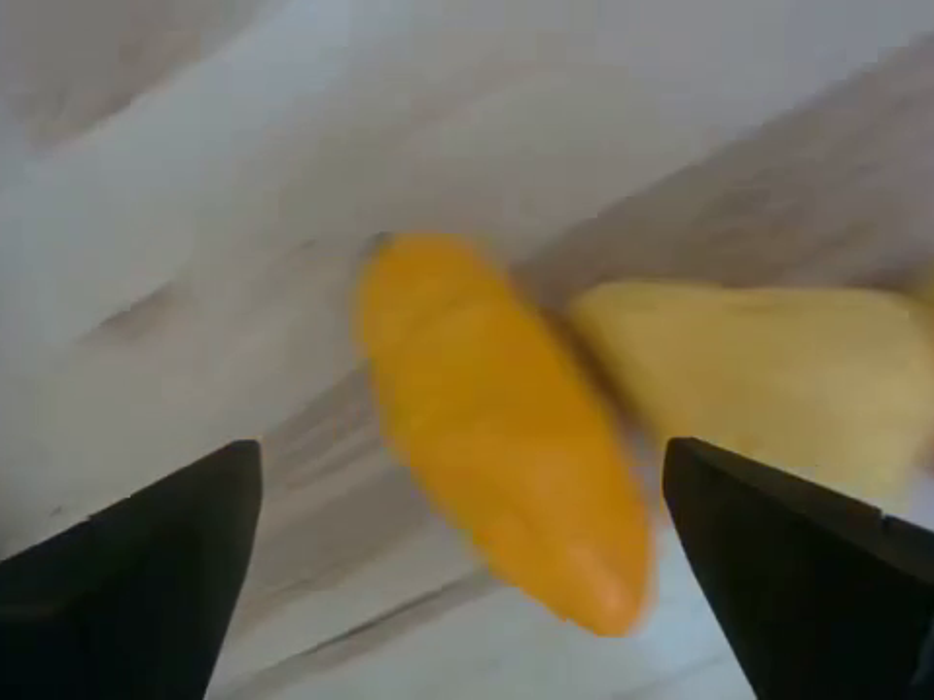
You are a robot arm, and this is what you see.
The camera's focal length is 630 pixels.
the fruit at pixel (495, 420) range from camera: 14.1 centimeters
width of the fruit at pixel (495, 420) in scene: 4.7 centimeters
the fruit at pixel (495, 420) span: 11.3 centimeters
